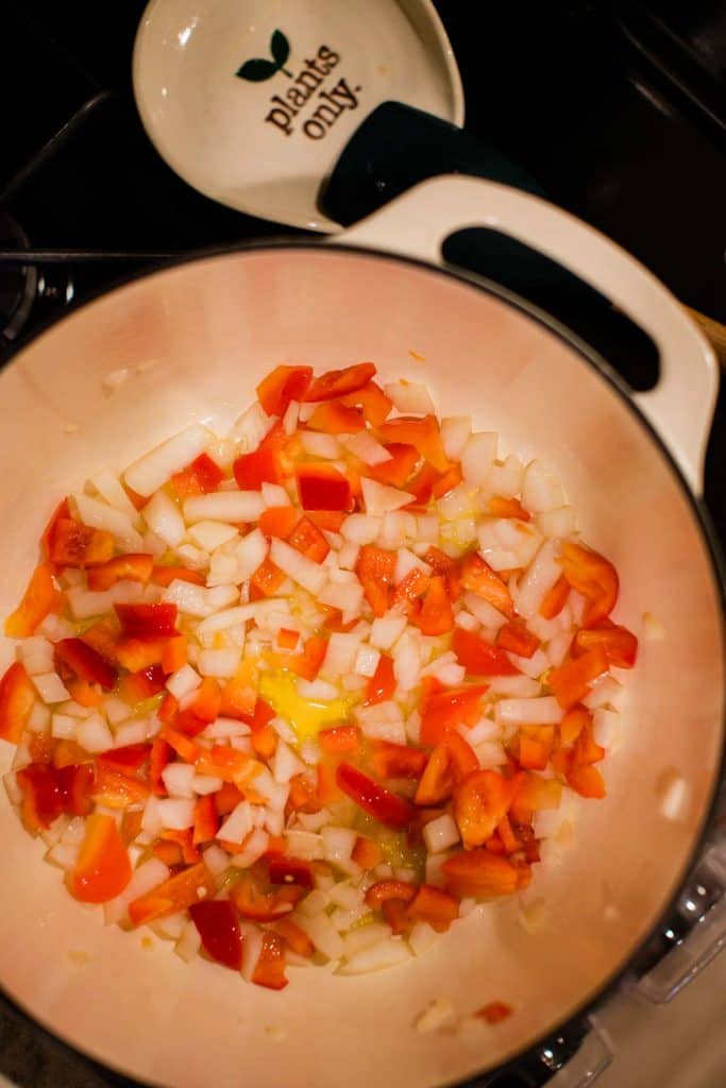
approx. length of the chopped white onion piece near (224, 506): 2.7 centimetres
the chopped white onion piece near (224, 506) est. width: 1.0 centimetres
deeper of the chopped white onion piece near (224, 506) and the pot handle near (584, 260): the chopped white onion piece
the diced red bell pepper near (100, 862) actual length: 2.8 centimetres
